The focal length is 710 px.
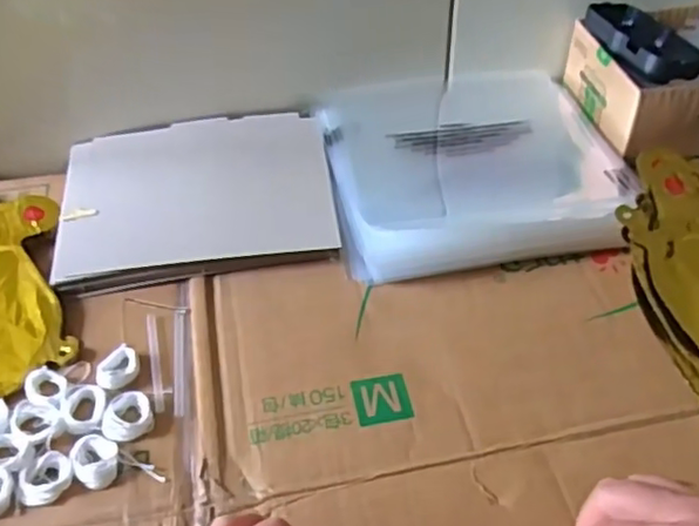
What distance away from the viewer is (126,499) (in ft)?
1.303

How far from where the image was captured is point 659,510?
31.8cm

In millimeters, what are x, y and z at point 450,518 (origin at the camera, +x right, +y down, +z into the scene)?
(54, 137, 382)

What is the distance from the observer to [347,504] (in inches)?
15.34

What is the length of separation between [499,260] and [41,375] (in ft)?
1.041

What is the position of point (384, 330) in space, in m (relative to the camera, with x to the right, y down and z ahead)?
(0.023, 0.045, 0.474)

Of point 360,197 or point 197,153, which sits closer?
point 360,197

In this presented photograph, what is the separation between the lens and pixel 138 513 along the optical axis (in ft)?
1.282

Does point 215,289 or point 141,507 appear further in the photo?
point 215,289

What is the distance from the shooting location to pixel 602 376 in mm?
443

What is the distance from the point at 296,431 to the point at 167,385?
90 millimetres

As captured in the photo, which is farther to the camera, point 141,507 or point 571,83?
point 571,83

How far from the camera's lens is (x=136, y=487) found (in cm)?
40.1

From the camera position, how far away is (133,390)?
1.450 feet

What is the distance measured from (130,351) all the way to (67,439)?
69 millimetres

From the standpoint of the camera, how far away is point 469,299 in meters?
0.489

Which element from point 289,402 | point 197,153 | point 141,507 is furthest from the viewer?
point 197,153

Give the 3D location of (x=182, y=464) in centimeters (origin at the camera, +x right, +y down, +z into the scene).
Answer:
(-9.7, 11.6, 41.1)

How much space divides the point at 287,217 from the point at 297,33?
32.2 cm

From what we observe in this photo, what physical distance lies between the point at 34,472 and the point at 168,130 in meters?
0.312

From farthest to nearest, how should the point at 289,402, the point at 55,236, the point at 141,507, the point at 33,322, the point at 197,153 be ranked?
the point at 197,153 → the point at 55,236 → the point at 33,322 → the point at 289,402 → the point at 141,507

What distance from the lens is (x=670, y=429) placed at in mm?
414

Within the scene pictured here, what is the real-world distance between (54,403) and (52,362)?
0.035 meters
